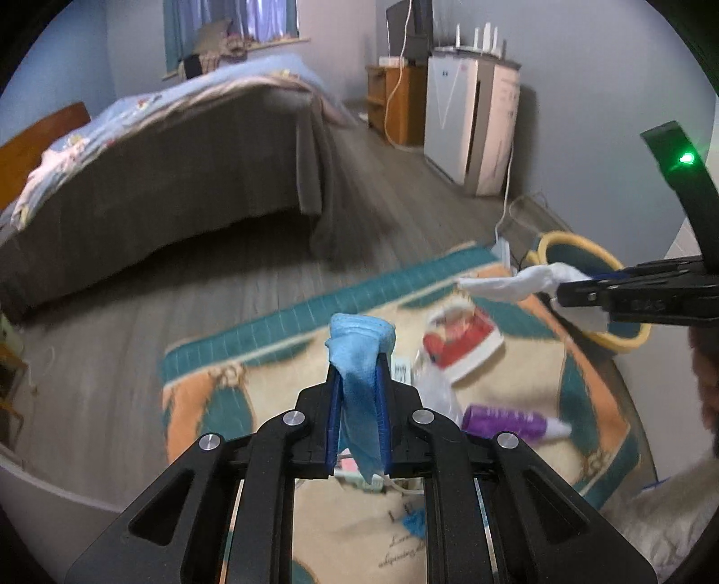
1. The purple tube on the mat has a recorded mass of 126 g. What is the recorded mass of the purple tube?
126 g
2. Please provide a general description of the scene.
The photograph shows a bedroom with a grey wood-effect floor, a bed along the left side and a curtained window at the back. In the foreground, a black gripper holds a piece of light blue cloth-like material above a patterned mat on which several small items are scattered. A second black device is visible at the right, near a bin with a yellow rim.
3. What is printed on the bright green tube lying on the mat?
The tube lying on the mat is purple with a pale tip, not bright green.
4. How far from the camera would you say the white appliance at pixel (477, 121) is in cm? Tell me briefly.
The white appliance at pixel (477, 121) has a depth from the camera of 80 cm.
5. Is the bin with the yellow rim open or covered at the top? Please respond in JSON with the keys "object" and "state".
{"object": "bin with yellow rim", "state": "open"}
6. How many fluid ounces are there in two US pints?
32 US fluid ounces
